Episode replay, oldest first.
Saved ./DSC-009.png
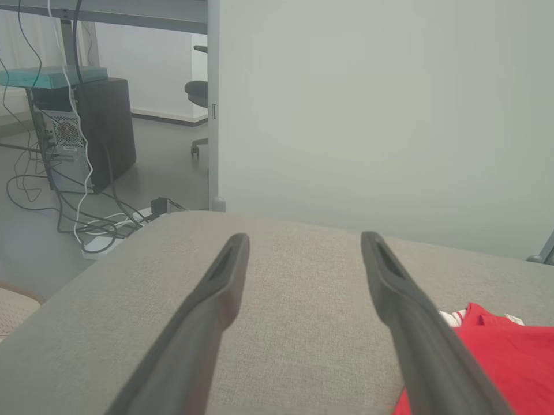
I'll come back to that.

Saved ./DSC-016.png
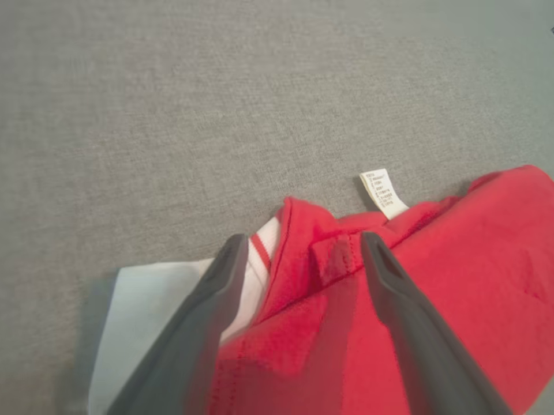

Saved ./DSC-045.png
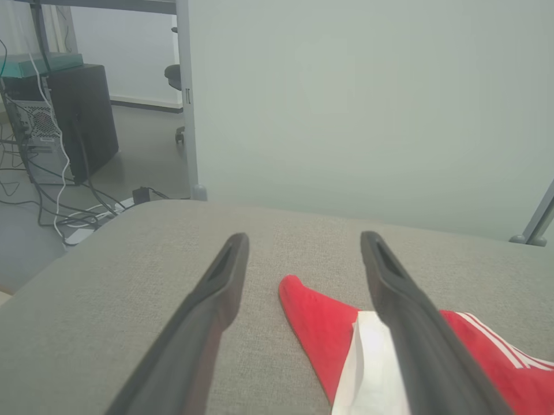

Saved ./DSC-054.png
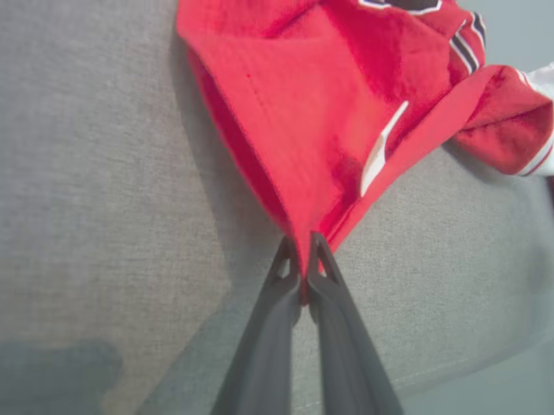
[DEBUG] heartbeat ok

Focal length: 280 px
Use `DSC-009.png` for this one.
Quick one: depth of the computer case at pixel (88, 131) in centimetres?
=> 128.7
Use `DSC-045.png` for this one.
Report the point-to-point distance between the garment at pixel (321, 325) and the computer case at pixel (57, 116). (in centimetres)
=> 139.5
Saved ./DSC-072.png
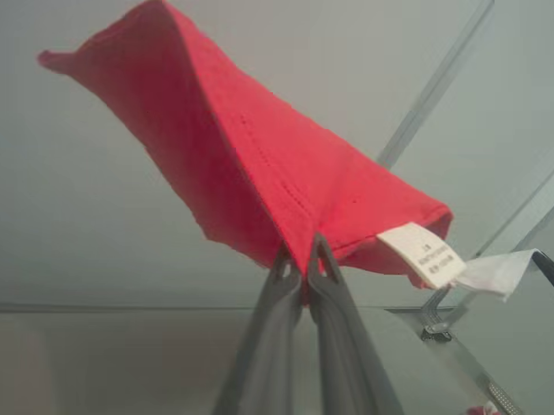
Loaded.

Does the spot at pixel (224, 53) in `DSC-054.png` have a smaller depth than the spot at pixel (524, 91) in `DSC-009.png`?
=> yep
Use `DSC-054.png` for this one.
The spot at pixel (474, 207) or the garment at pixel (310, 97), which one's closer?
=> garment at pixel (310, 97)
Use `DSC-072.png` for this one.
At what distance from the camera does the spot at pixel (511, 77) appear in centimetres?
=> 61.8
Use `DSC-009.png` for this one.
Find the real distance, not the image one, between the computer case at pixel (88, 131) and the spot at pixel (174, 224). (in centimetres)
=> 106.3
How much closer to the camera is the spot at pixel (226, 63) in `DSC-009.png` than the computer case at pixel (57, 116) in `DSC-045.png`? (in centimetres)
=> 49.1
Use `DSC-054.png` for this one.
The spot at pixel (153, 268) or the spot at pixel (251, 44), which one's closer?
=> spot at pixel (153, 268)
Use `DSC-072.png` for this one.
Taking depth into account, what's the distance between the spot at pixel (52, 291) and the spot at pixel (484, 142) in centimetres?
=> 104.2
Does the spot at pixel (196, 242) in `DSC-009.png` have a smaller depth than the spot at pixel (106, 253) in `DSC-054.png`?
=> nope
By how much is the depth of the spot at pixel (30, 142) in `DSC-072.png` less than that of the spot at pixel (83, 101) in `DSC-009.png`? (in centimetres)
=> 80.0
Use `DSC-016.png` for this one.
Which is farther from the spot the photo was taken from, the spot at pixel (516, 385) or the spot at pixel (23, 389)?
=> spot at pixel (516, 385)
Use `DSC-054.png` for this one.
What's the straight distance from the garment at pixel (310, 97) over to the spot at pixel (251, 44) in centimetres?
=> 3.7
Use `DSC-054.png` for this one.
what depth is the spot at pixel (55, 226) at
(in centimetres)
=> 9.4
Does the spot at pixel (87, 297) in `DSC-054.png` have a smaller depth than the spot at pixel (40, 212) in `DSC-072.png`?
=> yep
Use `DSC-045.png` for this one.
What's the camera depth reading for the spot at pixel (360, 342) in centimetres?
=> 22.3
